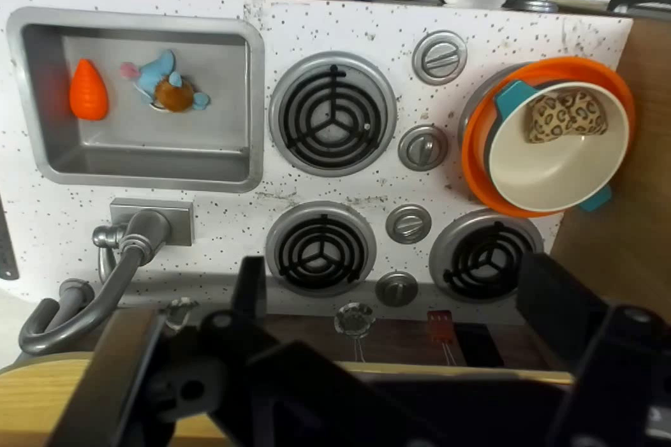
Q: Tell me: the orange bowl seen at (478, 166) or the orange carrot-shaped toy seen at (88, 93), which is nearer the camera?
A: I'd say the orange bowl.
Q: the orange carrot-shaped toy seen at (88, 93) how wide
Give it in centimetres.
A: Best guess: 4.1 cm.
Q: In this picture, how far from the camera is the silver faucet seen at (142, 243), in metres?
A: 0.489 m, roughly.
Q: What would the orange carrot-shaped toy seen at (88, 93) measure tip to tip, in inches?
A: Around 2.7 in, longest side.
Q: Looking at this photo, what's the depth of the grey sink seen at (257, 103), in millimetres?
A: It's 495 mm away.
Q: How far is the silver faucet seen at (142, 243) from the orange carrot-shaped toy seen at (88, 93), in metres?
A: About 0.195 m apart.
